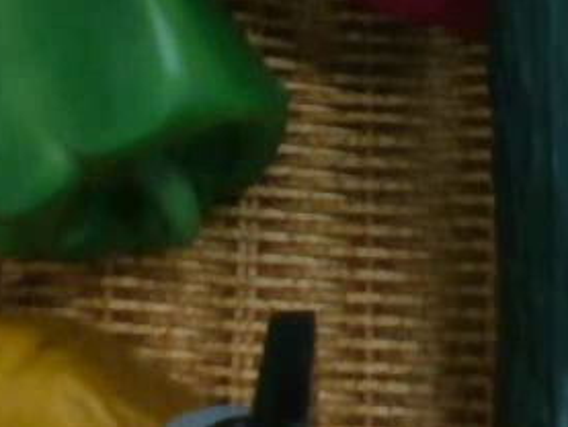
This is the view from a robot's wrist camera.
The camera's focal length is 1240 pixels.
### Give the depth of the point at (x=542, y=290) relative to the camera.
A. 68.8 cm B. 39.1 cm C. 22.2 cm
C

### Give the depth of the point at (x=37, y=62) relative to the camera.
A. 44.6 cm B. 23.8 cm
B

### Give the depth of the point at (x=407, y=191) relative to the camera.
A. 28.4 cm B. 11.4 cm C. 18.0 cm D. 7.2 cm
A

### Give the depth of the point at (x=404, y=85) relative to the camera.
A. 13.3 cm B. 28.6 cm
B

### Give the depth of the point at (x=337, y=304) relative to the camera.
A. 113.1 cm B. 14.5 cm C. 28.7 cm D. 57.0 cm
C

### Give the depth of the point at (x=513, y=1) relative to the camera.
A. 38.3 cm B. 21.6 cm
B

